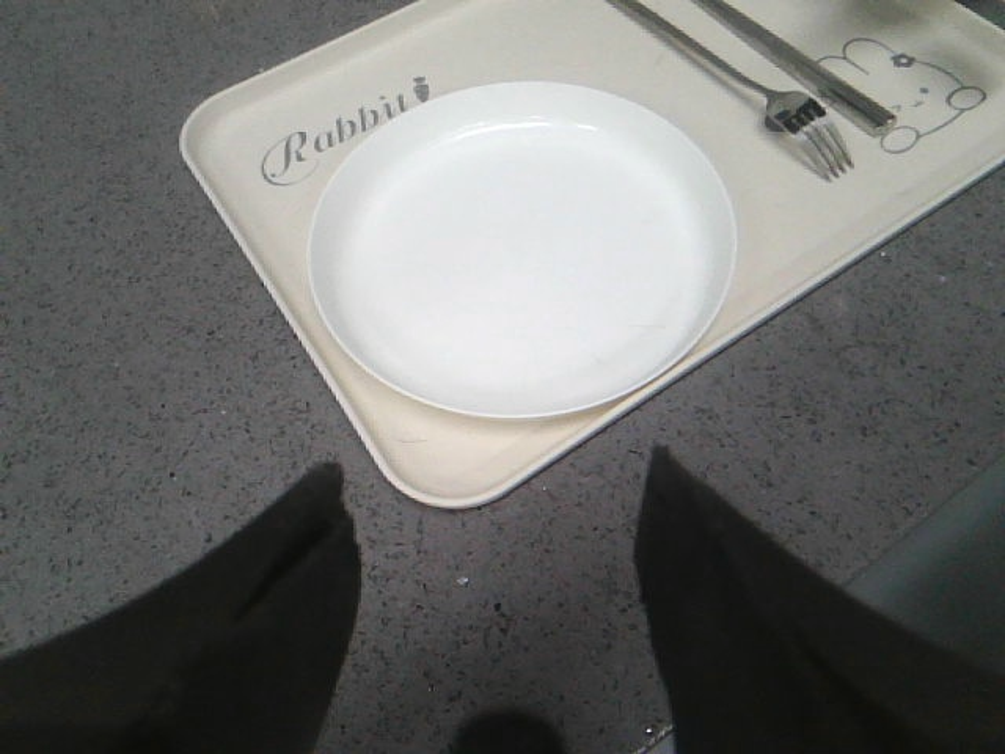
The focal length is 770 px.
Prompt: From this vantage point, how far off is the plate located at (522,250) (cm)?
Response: 35

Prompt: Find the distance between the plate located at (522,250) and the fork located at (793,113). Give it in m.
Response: 0.15

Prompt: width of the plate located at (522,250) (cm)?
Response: 18

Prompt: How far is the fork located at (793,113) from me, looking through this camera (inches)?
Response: 14

